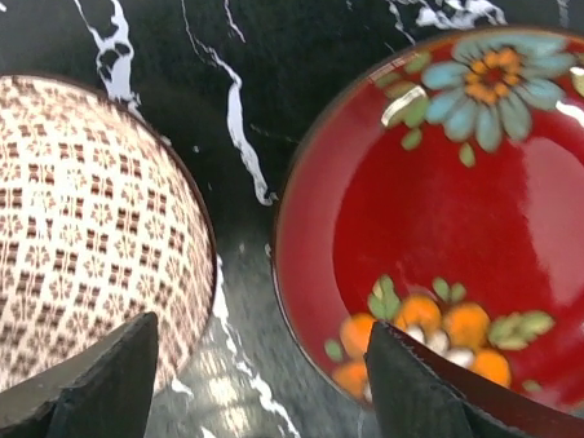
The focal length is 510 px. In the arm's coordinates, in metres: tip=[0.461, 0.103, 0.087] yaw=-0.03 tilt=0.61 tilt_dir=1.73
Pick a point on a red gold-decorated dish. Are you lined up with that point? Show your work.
Red gold-decorated dish: at (478, 198)
Where the gripper would land if lowered straight down: (276, 279)
Gap right in the image ~ 0.077 m
Gap up in the image ~ 0.030 m
Image right, in the arm's axes = (cos(yaw), sin(yaw)) = (cos(-0.03), sin(-0.03)) = (1.000, -0.030)
Image up, in the arm's axes = (-sin(yaw), cos(yaw)) = (0.030, 1.000)
Move = gap right * image right + gap up * image up = 0.077 * (1.000, -0.030) + 0.030 * (0.030, 1.000) = (0.078, 0.028) m
Goal = tip + move = (0.461, 0.103) + (0.078, 0.028) = (0.539, 0.131) m
Length of the move = sqrt(0.078**2 + 0.028**2) = 0.083 m
Lined up (within 0.02 m)? 0.083 >= 0.02, so no
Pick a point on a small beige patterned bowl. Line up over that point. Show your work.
Small beige patterned bowl: at (41, 221)
Where the gripper would land if lowered straight down: (276, 279)
Gap right in the image ~ -0.098 m
Gap up in the image ~ 0.021 m
Image right, in the arm's axes = (cos(yaw), sin(yaw)) = (cos(-0.03), sin(-0.03)) = (1.000, -0.030)
Image up, in the arm's axes = (-sin(yaw), cos(yaw)) = (0.030, 1.000)
Move = gap right * image right + gap up * image up = -0.098 * (1.000, -0.030) + 0.021 * (0.030, 1.000) = (-0.097, 0.024) m
Goal = tip + move = (0.461, 0.103) + (-0.097, 0.024) = (0.364, 0.127) m
Length of the move = sqrt((-0.097)**2 + 0.024**2) = 0.100 m
Lined up before moving (within 0.02 m)? 0.100 >= 0.02, so no
